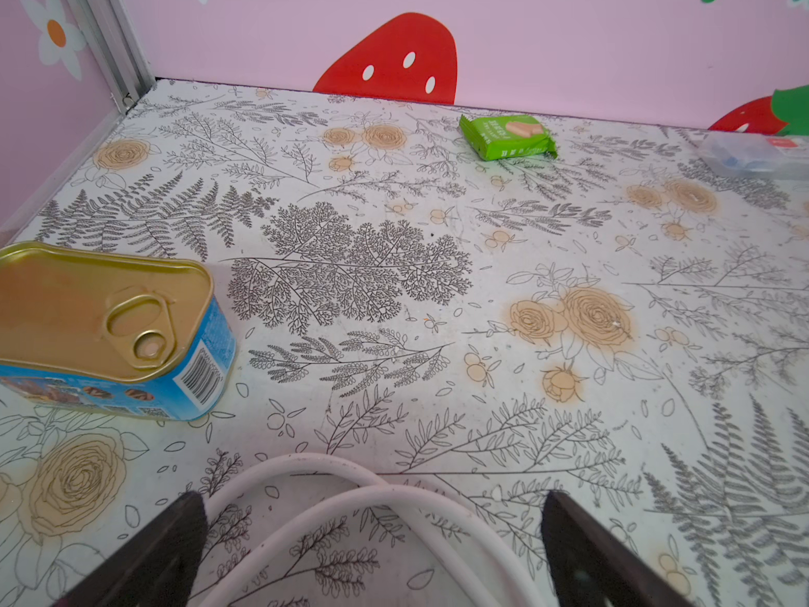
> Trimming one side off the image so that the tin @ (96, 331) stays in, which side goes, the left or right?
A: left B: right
B
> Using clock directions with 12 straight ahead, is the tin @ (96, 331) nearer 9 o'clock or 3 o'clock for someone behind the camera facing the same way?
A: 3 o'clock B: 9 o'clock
B
